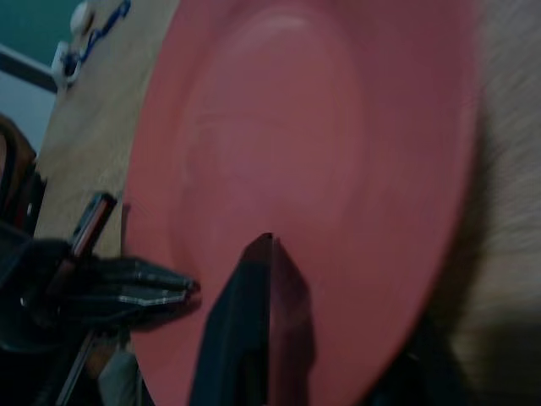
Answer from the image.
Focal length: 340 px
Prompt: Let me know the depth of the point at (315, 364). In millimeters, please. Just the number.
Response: 78

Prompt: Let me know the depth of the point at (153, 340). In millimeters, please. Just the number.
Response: 146

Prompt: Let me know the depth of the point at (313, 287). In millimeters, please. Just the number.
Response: 95

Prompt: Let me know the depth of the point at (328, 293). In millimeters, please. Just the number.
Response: 88

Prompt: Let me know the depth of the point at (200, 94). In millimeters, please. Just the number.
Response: 197

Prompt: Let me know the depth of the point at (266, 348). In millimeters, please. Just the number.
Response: 66

